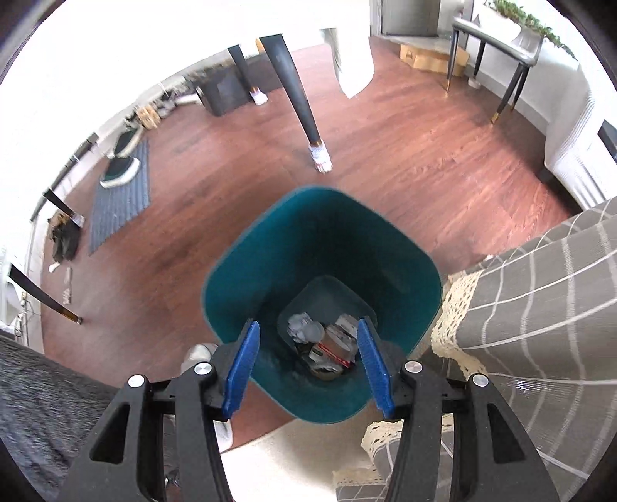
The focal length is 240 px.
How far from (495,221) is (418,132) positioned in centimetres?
41.2

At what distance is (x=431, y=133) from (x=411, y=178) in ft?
0.918

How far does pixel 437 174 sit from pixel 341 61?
1.544 feet

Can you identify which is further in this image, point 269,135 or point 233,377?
point 269,135

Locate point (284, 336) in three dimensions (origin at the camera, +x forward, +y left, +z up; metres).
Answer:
(0.484, 0.050, -0.161)

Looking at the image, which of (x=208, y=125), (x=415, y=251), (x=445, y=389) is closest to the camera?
(x=445, y=389)

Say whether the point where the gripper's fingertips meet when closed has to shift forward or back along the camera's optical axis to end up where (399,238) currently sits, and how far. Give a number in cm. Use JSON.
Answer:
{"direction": "forward", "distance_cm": 12.6}

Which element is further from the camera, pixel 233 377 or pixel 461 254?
pixel 461 254

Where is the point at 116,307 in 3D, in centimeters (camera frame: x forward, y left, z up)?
(57.1, 61.9, -15.1)

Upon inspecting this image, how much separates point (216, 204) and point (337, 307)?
17.98 inches

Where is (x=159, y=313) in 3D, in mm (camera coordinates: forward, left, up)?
(549, 410, -146)

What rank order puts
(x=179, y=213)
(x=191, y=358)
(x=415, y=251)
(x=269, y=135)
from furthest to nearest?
(x=269, y=135) → (x=179, y=213) → (x=191, y=358) → (x=415, y=251)

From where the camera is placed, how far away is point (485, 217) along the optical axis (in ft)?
1.792

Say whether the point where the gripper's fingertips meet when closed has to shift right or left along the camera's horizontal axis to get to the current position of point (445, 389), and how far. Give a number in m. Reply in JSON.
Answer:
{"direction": "right", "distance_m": 0.048}

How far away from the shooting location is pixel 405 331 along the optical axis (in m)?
0.281

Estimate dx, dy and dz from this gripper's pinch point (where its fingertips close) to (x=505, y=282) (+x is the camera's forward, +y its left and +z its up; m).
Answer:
(0.002, -0.147, 0.020)

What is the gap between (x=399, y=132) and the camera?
70.1cm

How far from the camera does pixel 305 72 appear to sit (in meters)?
0.959

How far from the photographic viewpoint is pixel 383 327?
426 millimetres

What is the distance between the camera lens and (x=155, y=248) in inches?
24.85

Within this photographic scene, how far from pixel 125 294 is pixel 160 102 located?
112.0 cm

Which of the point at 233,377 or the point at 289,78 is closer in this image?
the point at 233,377

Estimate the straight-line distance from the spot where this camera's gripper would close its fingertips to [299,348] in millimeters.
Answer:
364

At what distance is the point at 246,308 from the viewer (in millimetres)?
365

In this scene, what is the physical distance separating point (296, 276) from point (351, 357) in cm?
19.7

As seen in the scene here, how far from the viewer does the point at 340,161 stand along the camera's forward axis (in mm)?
667

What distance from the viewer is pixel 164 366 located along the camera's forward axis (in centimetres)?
49.3
